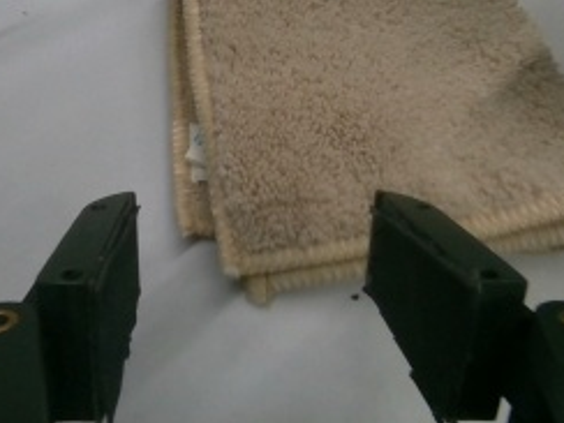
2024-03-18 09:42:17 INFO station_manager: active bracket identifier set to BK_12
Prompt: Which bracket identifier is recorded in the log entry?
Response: The recorded bracket identifier is BK_12.

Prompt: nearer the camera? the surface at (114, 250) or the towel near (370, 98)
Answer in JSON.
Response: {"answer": "surface at (114, 250)"}

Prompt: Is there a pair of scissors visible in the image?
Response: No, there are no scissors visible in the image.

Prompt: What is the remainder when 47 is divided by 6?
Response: The remainder is 5.

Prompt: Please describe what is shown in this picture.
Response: A beige-brown cloth with stitched edges lies on a pale surface, with the two dark jaws of a gripper visible in the foreground.

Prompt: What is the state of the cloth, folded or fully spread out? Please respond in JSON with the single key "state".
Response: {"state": "folded"}

